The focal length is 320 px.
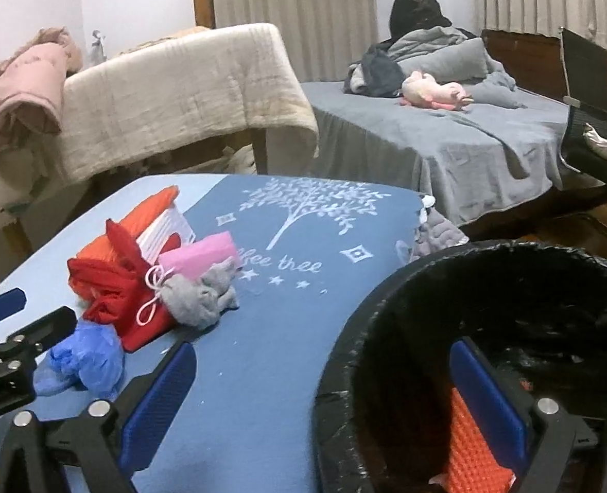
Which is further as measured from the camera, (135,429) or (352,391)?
(352,391)

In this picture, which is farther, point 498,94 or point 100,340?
point 498,94

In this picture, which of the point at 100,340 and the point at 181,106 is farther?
the point at 181,106

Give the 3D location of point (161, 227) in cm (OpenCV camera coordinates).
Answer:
(-14.9, -2.0, 30.8)

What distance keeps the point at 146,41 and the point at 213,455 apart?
279.9 centimetres

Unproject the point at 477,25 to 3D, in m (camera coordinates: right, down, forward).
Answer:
(1.679, -2.216, 2.205)

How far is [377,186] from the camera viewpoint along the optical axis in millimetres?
441

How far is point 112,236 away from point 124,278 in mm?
45

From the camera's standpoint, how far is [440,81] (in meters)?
1.372

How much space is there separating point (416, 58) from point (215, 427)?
182.9 centimetres

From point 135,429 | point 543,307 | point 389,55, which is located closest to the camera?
point 135,429

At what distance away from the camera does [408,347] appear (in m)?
0.236

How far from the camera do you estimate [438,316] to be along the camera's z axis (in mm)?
258

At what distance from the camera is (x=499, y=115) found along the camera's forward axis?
1050mm

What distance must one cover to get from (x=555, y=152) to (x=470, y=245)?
110.5 cm

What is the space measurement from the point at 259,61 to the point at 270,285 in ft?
1.981

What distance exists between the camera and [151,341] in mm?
246

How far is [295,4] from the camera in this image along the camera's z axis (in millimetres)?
2113

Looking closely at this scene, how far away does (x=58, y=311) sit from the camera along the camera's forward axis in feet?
0.469

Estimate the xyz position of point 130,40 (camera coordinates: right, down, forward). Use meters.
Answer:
(-1.428, -1.656, 1.872)

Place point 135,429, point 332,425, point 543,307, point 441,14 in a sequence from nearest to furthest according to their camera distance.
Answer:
point 135,429 → point 332,425 → point 543,307 → point 441,14

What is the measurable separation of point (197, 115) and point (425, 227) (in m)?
0.581

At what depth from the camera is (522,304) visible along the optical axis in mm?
281
